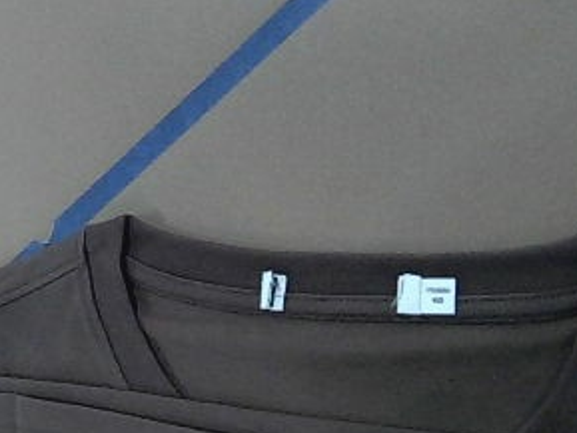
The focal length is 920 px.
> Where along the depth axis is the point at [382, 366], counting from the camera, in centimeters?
31.7 cm.
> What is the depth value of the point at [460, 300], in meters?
0.307 m.
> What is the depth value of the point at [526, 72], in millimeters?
305 mm.
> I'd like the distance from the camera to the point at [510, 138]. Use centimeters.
30.6 cm.
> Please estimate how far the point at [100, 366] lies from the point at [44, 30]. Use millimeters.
135 mm.
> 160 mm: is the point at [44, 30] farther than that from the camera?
Yes.
